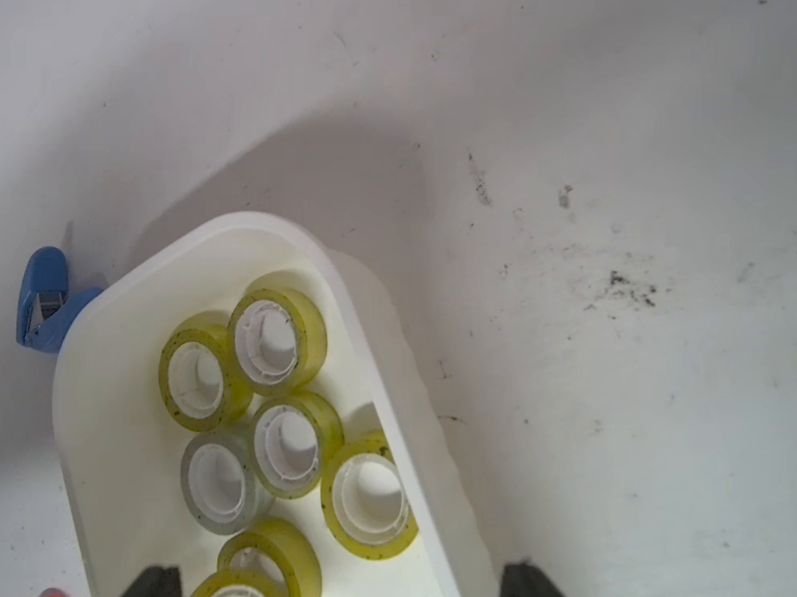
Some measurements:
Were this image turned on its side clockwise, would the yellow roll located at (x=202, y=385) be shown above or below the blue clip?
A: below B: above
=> A
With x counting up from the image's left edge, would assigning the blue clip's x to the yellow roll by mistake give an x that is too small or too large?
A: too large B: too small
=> B
